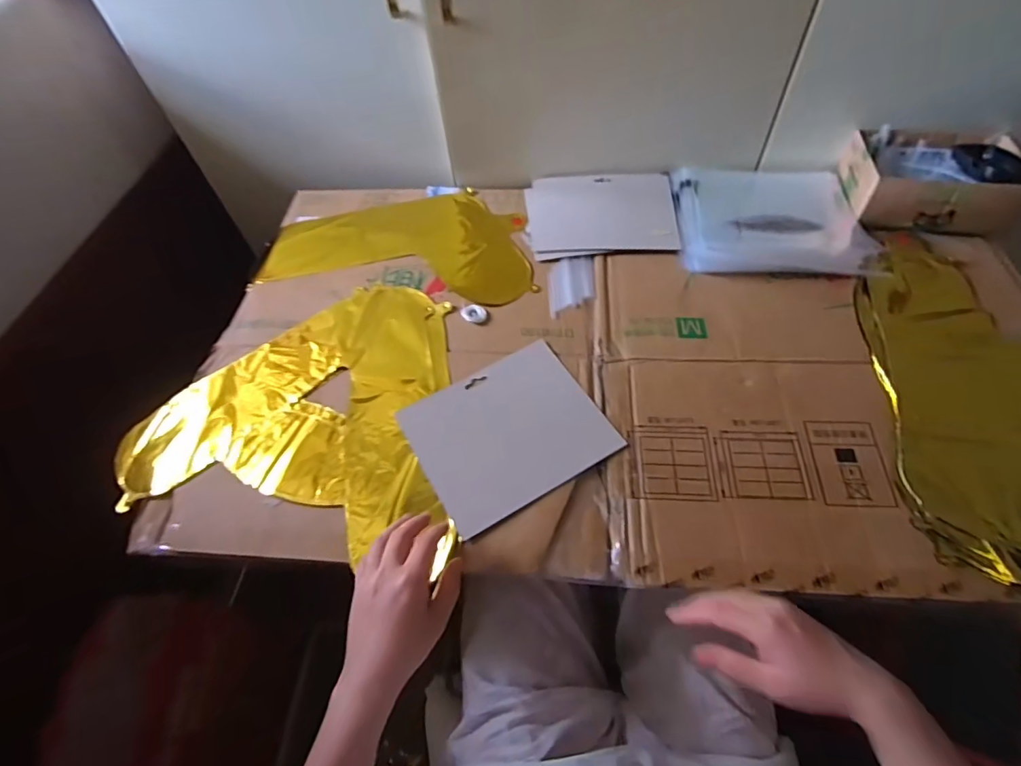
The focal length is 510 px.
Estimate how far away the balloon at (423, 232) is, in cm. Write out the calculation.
Endpoints: (266, 257), (536, 286)
Physical span ≈ 39.0 cm
Span in pixels = √((536 − 266)² + (286 − 257)²) = 272 px
Distance = focal length × physical span / span in pixels = 510 × 39.0 / 272 = 73.1 cm
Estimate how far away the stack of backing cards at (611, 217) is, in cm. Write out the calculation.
Endpoints: (528, 221), (675, 211)
Physical span ≈ 21.2 cm
Span in pixels = √((675 − 528)² + (221 − 211)²) = 147 px
Distance = focal length × physical span / span in pixels = 510 × 21.2 / 147 = 73.6 cm
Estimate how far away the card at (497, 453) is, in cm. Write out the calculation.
Endpoints: (428, 481), (584, 390)
Physical span ≈ 19.3 cm
Span in pixels = √((584 − 428)² + (481 − 390)²) = 181 px
Distance = focal length × physical span / span in pixels = 510 × 19.3 / 181 = 54.4 cm
